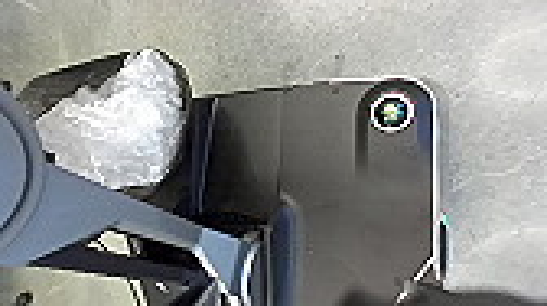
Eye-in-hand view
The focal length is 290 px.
Operator: What's the difference between how far the spot at pixel (177, 21) is and how far the spot at pixel (43, 99) is from the camera?
Robot: About 21.1 in
Operator: What's the difference between how far the spot at pixel (294, 206) is and how far the spot at pixel (83, 219) is from the camera?
Robot: About 9.5 in
Operator: What's the difference between how far the spot at pixel (519, 209) is and how far the spot at pixel (105, 60) is from the camera?
Robot: About 4.0 in
Operator: What's the camera's distance to the spot at pixel (148, 190)?
Robot: About 17.0 in
